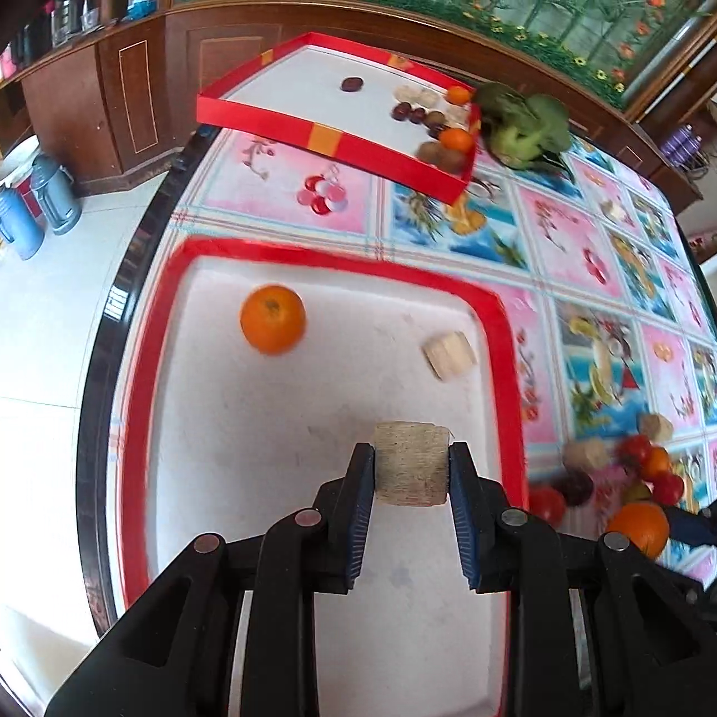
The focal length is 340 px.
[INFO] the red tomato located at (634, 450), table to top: 3 centimetres
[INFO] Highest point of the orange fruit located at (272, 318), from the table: 4 centimetres
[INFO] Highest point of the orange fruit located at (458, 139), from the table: 3 centimetres
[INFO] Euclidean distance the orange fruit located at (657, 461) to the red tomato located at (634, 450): 3 centimetres
